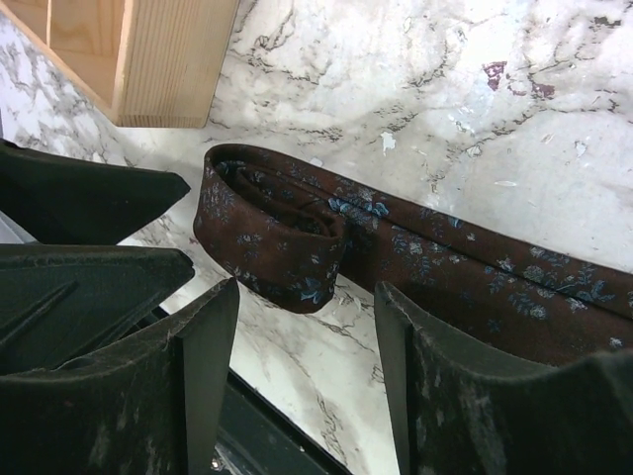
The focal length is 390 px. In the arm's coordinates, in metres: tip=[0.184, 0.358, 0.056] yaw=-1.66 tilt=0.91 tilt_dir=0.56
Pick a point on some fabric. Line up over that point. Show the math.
Fabric: pixel (253, 228)
Going straight down, the gripper lands at: (304, 291)
Error right in the picture: about -0.015 m
Error up in the picture: about 0.025 m
Picture right, in the arm's axes = (cos(yaw), sin(yaw)) = (cos(-1.66), sin(-1.66)) = (-0.089, -0.996)
Picture up, in the arm's axes = (-sin(yaw), cos(yaw)) = (0.996, -0.089)
Move = error right * picture right + error up * picture up = -0.015 * (-0.089, -0.996) + 0.025 * (0.996, -0.089) = (0.026, 0.013) m
Goal = tip + move = (0.184, 0.358) + (0.026, 0.013) = (0.210, 0.371) m
Length of the move = sqrt(0.026^2 + 0.013^2) = 0.029 m
Already lined up (within 0.02 m)? 0.029 >= 0.02, so no
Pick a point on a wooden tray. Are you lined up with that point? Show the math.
Wooden tray: pixel (145, 58)
Going straight down, the gripper lands at: (304, 291)
Error right in the picture: about -0.086 m
Error up in the picture: about 0.098 m
Picture right, in the arm's axes = (cos(yaw), sin(yaw)) = (cos(-1.66), sin(-1.66)) = (-0.089, -0.996)
Picture up, in the arm's axes = (-sin(yaw), cos(yaw)) = (0.996, -0.089)
Move = error right * picture right + error up * picture up = -0.086 * (-0.089, -0.996) + 0.098 * (0.996, -0.089) = (0.105, 0.077) m
Goal = tip + move = (0.184, 0.358) + (0.105, 0.077) = (0.289, 0.435) m
Length of the move = sqrt(0.105^2 + 0.077^2) = 0.130 m
Lined up (within 0.02 m)? 0.130 >= 0.02, so no
